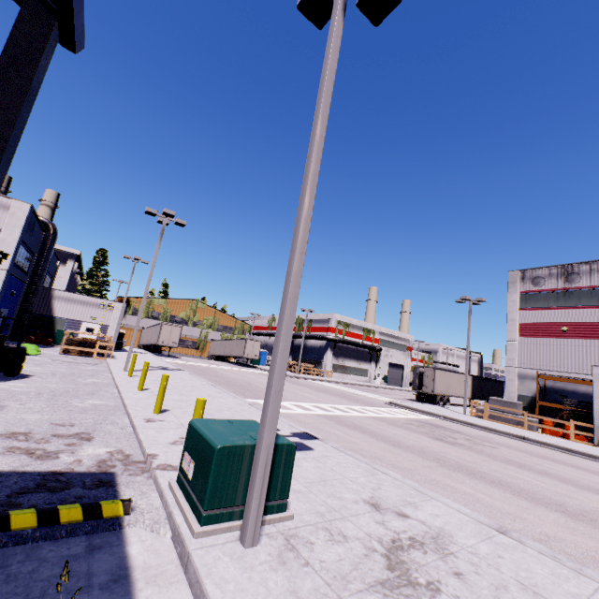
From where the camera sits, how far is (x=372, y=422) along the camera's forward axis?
51.0 feet

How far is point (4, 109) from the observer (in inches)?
107

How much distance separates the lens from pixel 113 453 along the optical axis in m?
6.18

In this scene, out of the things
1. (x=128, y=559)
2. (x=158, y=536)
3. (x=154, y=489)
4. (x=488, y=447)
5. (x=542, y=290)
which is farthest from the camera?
(x=542, y=290)

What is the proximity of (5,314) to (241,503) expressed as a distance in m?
30.4

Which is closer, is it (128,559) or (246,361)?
(128,559)

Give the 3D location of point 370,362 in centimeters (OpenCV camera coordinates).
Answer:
(1336, 1194, 5662)

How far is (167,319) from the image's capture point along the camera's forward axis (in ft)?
174

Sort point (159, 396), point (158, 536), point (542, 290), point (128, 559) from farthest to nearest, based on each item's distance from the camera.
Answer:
1. point (542, 290)
2. point (159, 396)
3. point (158, 536)
4. point (128, 559)

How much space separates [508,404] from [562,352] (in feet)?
31.3

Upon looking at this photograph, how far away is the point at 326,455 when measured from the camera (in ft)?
25.9

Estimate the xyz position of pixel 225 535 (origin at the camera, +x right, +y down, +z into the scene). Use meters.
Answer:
(-0.96, 3.05, 3.86)

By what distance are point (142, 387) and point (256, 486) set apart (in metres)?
10.6

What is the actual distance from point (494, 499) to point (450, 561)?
459 cm

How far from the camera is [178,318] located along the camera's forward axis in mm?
54219

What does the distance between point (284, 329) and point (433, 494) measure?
17.3 feet

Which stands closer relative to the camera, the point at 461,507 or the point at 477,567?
the point at 477,567

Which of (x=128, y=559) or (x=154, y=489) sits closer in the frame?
(x=128, y=559)

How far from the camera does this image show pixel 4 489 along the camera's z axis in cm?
433

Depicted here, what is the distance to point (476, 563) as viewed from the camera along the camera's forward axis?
415 centimetres

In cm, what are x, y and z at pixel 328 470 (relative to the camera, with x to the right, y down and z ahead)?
(65, 389, 682)

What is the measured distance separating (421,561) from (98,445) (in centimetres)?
649

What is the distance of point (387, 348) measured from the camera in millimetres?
59781
